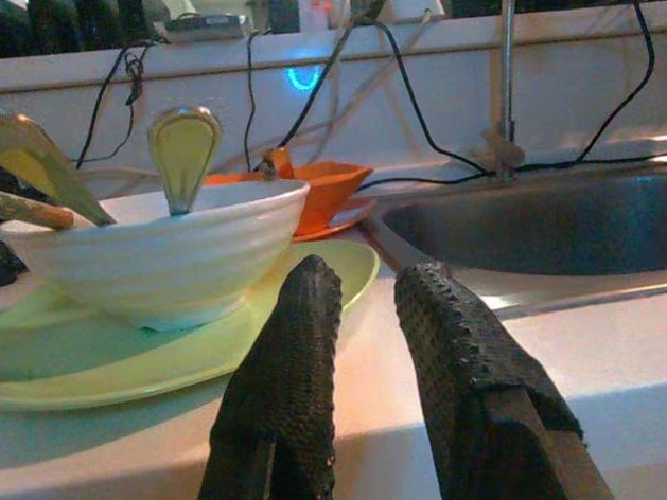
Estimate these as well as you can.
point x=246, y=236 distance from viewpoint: 20.3 cm
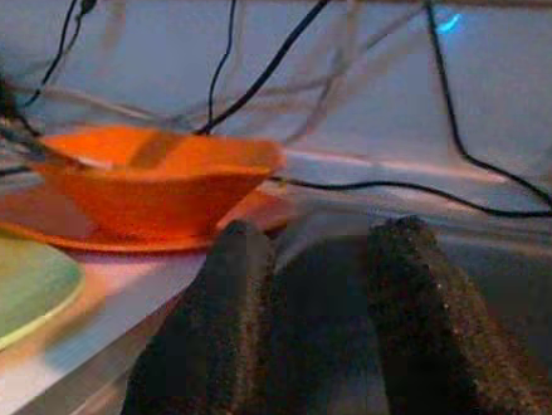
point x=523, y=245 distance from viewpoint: 41.1 cm
